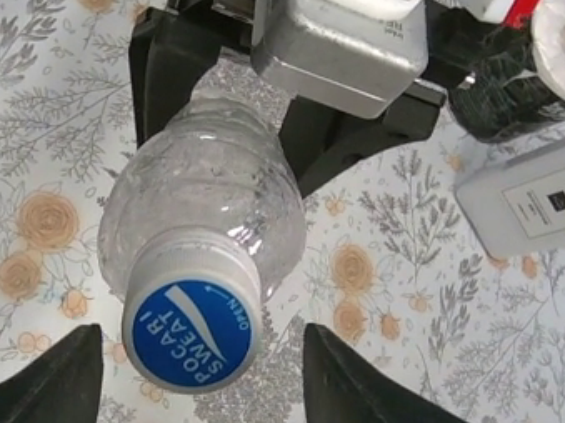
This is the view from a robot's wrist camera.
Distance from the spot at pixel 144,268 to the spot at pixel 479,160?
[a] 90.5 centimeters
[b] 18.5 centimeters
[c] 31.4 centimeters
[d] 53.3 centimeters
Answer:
[d] 53.3 centimeters
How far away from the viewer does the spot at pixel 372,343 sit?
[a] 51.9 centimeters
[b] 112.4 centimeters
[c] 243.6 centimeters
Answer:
[a] 51.9 centimeters
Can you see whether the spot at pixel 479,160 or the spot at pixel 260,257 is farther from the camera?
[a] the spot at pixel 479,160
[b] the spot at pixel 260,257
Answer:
[a] the spot at pixel 479,160
